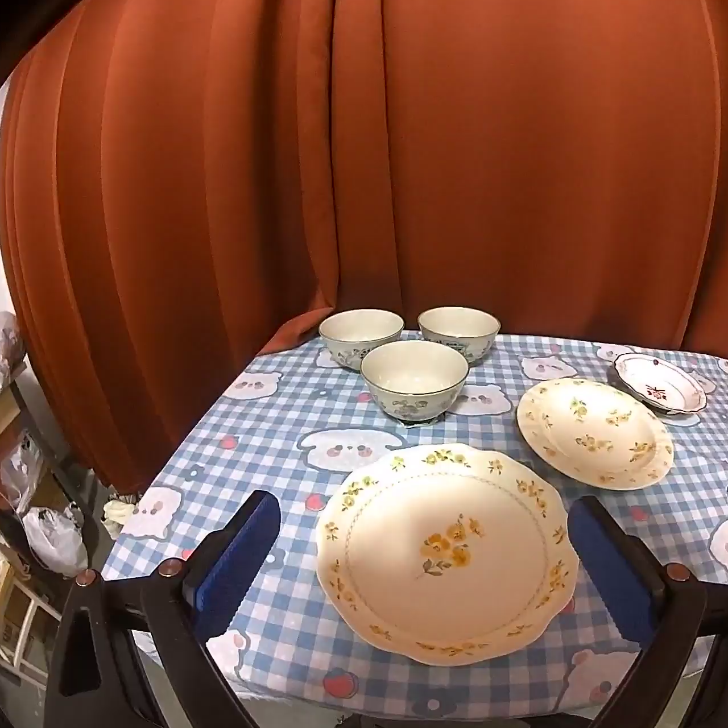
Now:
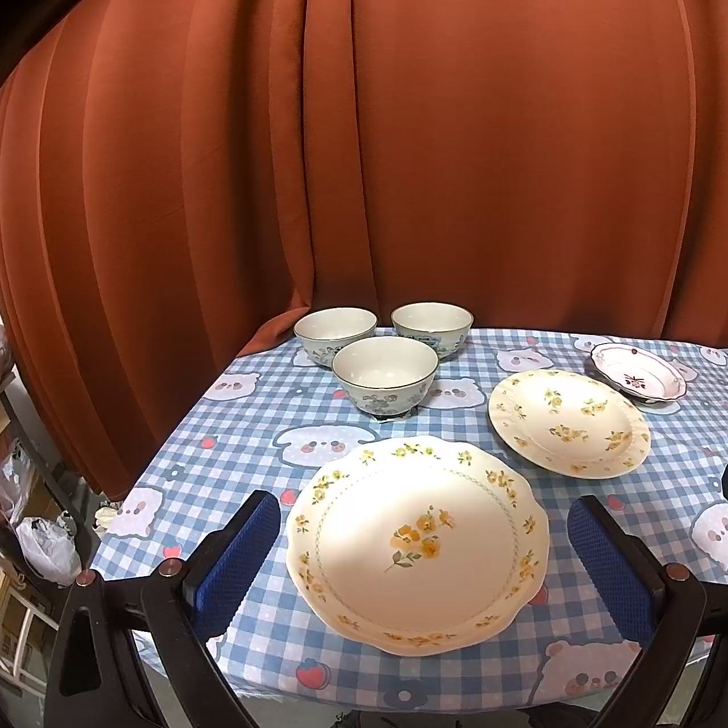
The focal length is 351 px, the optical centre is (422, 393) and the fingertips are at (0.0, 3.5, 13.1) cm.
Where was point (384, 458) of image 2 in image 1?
[414, 465]
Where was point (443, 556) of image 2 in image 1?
[473, 565]
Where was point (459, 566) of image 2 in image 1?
[489, 575]
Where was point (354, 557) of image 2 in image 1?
[384, 565]
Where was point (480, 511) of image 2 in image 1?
[510, 520]
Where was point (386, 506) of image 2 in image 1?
[416, 513]
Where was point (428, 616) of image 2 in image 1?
[458, 625]
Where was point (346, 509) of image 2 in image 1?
[376, 516]
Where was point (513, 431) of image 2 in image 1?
[541, 441]
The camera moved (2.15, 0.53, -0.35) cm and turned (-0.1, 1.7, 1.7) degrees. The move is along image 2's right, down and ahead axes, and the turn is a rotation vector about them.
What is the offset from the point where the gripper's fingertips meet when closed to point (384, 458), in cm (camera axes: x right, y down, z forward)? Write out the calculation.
Same point in image 1: (414, 465)
Lens distortion: small
Corrected for the turn = (414, 465) rotated by (0.1, -1.7, -1.7) degrees = (406, 465)
Disparity in x = 406 - 384 = 22 px
Pixels from centre = 406 - 422 = -16 px
Depth = (focal length · move right - pixels from centre · move ahead) / disparity = (351 · 2.15 - (-16) · (-0.35)) / 22 = (754.65 - 5.6) / 22 = 749.05 / 22 = 34.0 cm
Right of the camera ≈ -3.8 cm
Down from the camera ≈ 6.4 cm
Offset = (right, down, depth) - fingertips = (-3.8, 6.4, 34.0) - (0.0, 3.5, 13.1) = (-3.8, 2.9, 20.9) cm
Between the fingers? no
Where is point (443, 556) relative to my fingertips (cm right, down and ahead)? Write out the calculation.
Same point in image 1: (473, 565)
Lens distortion: too large to triangulate
Depth ≈ 27.1 cm
Right of the camera ≈ 1.7 cm
Down from the camera ≈ 13.6 cm
Offset = (right, down, depth) - fingertips = (1.7, 13.6, 27.1) - (0.0, 3.5, 13.1) = (1.7, 10.1, 14.0) cm
Between the fingers? no
